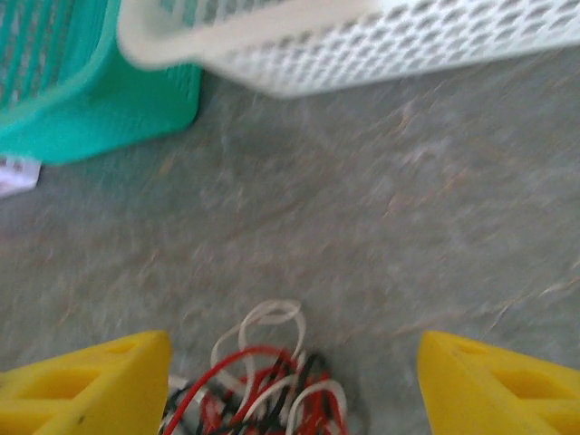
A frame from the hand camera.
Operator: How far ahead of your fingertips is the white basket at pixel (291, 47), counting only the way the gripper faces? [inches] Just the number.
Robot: 4.5
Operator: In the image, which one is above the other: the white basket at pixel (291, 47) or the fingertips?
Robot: the white basket at pixel (291, 47)
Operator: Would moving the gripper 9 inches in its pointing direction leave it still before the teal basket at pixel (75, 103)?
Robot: no
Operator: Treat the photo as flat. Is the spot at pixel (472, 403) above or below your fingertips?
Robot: below
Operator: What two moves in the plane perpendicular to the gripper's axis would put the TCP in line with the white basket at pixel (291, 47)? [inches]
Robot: left by 0.1 and up by 2.8
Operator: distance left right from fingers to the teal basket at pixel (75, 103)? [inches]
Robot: left by 4.8
